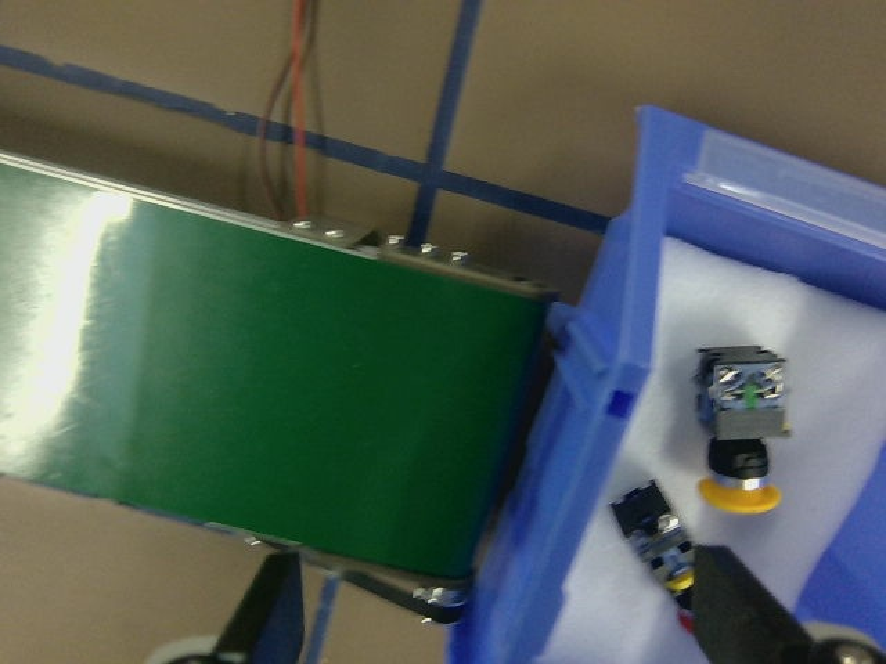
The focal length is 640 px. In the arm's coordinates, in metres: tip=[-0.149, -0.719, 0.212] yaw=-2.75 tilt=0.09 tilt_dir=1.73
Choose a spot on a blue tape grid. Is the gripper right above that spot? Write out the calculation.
Blue tape grid: at (17, 58)
Going straight down, the gripper lands at: (477, 399)
Offset right in the picture ≈ -0.232 m
Offset up in the picture ≈ 0.168 m
Picture right, in the arm's axes = (cos(yaw), sin(yaw)) = (cos(-2.75), sin(-2.75)) = (-0.924, -0.382)
Picture up, in the arm's axes = (-sin(yaw), cos(yaw)) = (0.382, -0.924)
Move = offset right · picture right + offset up · picture up = -0.232 · (-0.924, -0.382) + 0.168 · (0.382, -0.924) = (0.279, -0.067) m
Target = tip + move = (-0.149, -0.719) + (0.279, -0.067) = (0.130, -0.786) m
Length of the move = √(0.279² + (-0.067)²) = 0.287 m
Lined up (within 0.02 m)? 0.287 ≥ 0.02, so no
